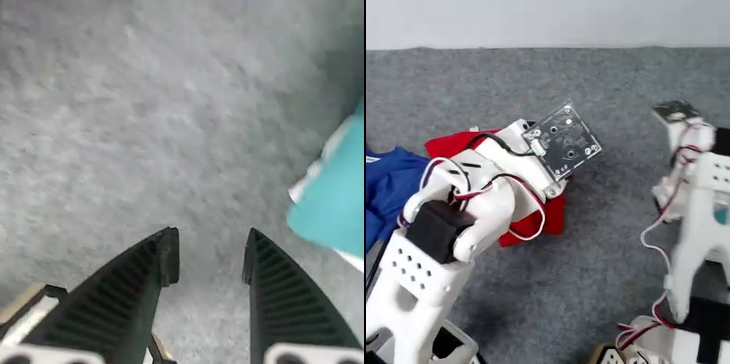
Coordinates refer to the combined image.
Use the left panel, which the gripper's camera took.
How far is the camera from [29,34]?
194mm

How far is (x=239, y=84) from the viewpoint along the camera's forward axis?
196mm

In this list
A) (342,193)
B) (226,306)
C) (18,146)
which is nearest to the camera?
(342,193)

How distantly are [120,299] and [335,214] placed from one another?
0.386ft

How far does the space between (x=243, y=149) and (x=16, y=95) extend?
13.0cm

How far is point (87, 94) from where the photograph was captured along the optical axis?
20.5cm

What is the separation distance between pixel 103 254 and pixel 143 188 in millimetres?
58

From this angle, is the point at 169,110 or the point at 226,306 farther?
the point at 226,306

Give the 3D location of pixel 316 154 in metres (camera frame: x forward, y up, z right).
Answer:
(0.209, 0.016, 0.079)

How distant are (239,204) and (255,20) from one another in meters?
0.105

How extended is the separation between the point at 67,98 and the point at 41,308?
0.489ft

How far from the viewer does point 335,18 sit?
0.585 ft

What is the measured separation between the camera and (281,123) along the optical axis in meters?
0.203

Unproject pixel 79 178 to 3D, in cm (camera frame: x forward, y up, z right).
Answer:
(22.8, 0.2, -6.3)

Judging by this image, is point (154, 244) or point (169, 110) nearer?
point (154, 244)

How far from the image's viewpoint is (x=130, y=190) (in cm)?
22.8

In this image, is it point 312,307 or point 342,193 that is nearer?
point 312,307

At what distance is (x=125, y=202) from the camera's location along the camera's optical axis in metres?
0.232

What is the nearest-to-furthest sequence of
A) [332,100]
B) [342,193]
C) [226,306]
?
[342,193]
[332,100]
[226,306]

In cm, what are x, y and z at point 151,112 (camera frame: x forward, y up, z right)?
(20.7, 3.9, -1.7)

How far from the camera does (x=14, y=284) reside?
266 mm

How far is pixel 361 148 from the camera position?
0.157m

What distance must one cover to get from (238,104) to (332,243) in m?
0.089
